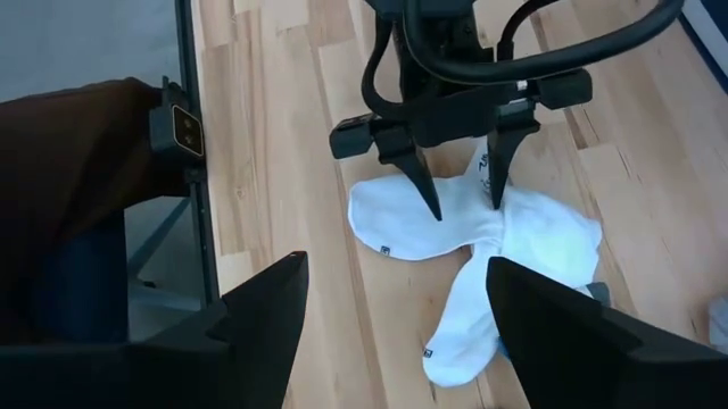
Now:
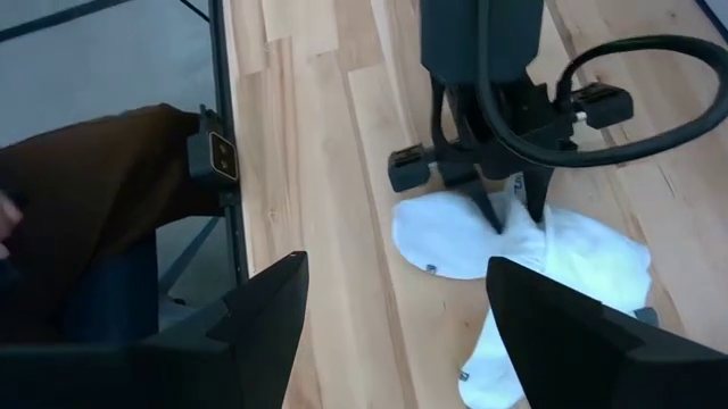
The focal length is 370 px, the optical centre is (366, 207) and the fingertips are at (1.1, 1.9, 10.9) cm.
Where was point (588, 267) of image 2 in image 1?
[543, 247]
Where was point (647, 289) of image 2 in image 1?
[597, 264]
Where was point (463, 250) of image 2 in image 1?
[420, 232]
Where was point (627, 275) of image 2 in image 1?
[580, 252]
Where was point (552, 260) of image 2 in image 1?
[510, 241]
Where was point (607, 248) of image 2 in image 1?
[562, 227]
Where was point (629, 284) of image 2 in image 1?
[582, 261]
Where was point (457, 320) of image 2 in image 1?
[422, 298]
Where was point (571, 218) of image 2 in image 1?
[532, 198]
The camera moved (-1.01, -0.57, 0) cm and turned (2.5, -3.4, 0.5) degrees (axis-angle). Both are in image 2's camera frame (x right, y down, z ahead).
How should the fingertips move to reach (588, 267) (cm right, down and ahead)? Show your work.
Same point in image 1: (543, 247)
Lens distortion: small, but there's too little parallax to triangulate reliably
Depth ≈ 28.6 cm
Right of the camera ≈ 17.4 cm
Down from the camera ≈ 4.7 cm
From the fingertips = (right, down, depth) - fingertips = (17.4, 4.7, 28.6) - (1.1, 1.9, 10.9) = (16.3, 2.8, 17.7) cm
Between the fingers? no
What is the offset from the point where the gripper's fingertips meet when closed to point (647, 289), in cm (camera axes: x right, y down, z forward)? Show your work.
Same point in image 1: (597, 264)
Lens distortion: small, but there's too little parallax to triangulate reliably
Depth ≈ 27.7 cm
Right of the camera ≈ 21.4 cm
Down from the camera ≈ 6.2 cm
From the fingertips = (right, down, depth) - fingertips = (21.4, 6.2, 27.7) - (1.1, 1.9, 10.9) = (20.3, 4.3, 16.8) cm
Between the fingers? no
